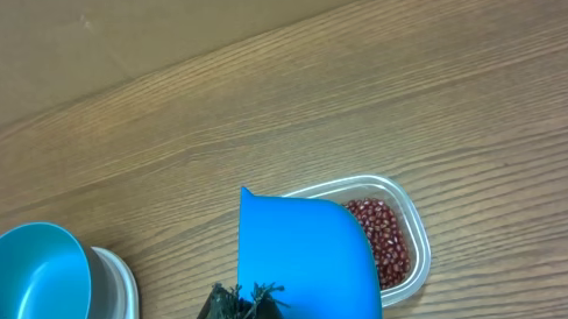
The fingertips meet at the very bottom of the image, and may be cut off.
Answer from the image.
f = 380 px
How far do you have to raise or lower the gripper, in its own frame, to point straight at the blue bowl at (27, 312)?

257 millimeters down.

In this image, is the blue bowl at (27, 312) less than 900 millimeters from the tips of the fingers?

Yep.

